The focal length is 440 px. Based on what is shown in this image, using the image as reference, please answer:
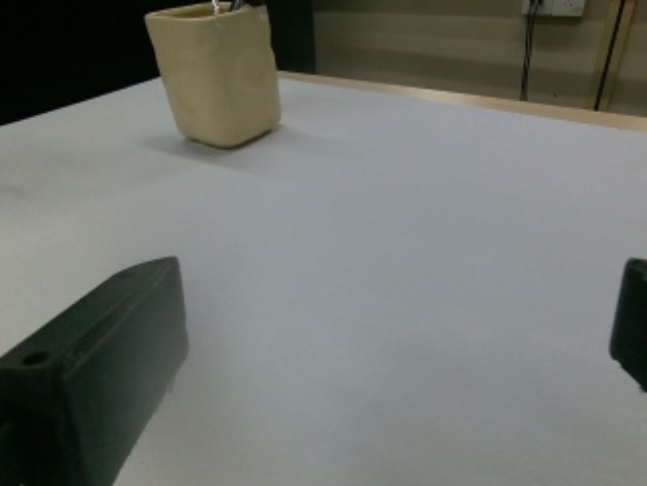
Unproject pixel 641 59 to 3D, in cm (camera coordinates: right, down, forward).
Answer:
(89.3, -51.4, 115.7)

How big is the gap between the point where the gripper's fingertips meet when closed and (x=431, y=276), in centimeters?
12.8

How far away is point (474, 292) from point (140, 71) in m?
0.933

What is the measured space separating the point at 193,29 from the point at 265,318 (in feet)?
0.801

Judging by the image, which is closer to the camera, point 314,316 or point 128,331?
point 128,331

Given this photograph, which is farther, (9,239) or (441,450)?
(9,239)

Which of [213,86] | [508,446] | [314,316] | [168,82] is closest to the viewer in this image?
[508,446]

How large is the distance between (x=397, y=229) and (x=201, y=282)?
4.70 inches

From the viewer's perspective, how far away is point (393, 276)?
0.236 metres

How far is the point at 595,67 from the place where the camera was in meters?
1.219

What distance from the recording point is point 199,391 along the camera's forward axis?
190 millimetres

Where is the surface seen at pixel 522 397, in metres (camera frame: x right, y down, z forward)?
(0.078, 0.061, 0.167)

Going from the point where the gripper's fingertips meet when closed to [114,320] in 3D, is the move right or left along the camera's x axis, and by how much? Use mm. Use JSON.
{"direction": "left", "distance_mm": 50}

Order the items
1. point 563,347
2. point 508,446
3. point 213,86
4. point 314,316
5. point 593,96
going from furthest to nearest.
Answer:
point 593,96 → point 213,86 → point 314,316 → point 563,347 → point 508,446

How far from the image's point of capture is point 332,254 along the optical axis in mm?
259

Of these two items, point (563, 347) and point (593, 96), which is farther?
point (593, 96)

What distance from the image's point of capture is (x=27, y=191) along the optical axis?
1.227 feet

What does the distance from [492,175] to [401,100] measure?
0.641ft

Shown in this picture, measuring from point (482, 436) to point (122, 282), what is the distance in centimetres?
13.6

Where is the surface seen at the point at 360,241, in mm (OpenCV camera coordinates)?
(23, -1, 266)

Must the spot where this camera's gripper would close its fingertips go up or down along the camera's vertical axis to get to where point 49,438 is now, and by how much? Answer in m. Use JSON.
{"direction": "down", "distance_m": 0.020}

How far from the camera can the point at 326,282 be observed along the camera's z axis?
0.780ft

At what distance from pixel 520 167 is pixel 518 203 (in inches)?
2.13

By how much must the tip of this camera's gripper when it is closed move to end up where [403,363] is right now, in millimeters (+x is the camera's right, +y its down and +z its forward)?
(17, 46, 77)

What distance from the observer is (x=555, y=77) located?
4.234ft

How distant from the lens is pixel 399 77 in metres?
1.577

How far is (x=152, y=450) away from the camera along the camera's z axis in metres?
0.170
